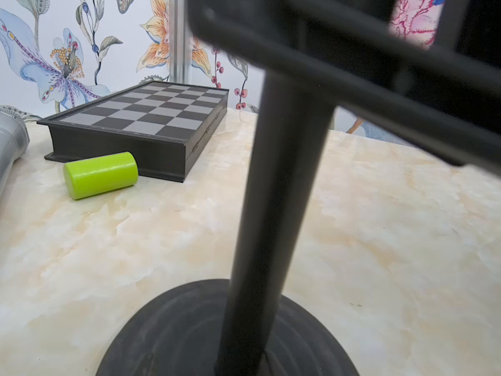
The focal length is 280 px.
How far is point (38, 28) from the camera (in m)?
0.419
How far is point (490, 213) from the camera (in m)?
0.281
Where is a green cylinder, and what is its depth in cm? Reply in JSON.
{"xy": [106, 173], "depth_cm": 24.0}
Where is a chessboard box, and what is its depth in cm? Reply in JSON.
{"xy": [136, 121], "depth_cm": 31.4}
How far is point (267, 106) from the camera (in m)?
0.049
